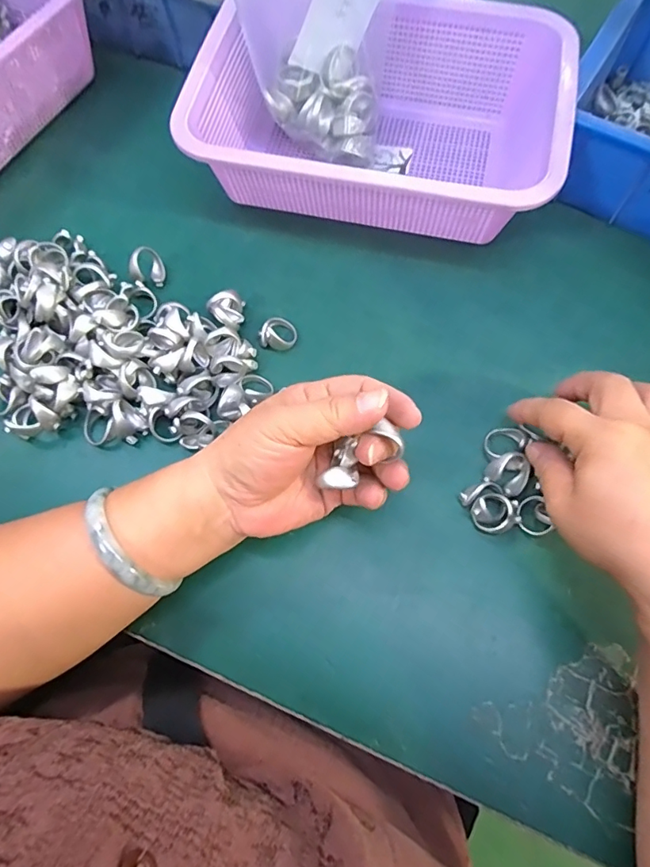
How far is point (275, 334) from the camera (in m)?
0.338
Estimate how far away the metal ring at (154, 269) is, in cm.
36.4
